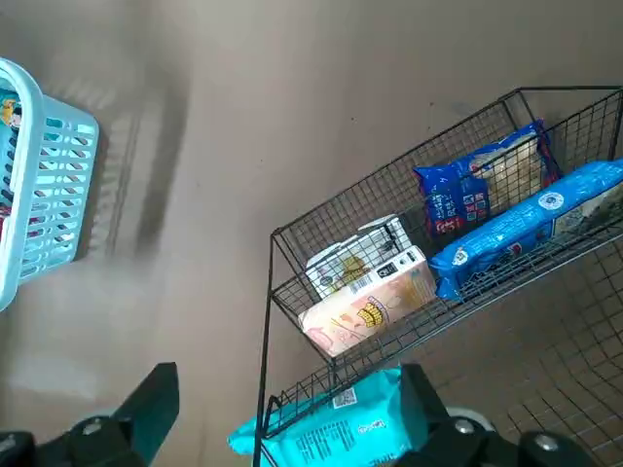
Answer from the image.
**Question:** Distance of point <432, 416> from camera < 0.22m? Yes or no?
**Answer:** yes

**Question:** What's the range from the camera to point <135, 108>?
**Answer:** 0.595m

